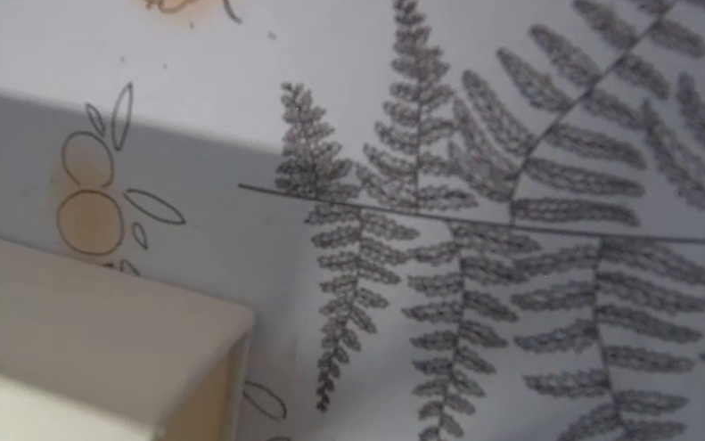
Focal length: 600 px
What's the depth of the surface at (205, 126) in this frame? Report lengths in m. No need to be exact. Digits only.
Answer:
0.09
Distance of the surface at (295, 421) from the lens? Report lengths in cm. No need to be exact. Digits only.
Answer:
10
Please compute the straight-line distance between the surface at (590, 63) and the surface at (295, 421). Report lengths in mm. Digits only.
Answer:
67
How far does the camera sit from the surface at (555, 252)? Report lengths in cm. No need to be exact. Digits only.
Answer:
9
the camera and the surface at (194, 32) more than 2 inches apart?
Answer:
yes
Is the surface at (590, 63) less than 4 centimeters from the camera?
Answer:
no
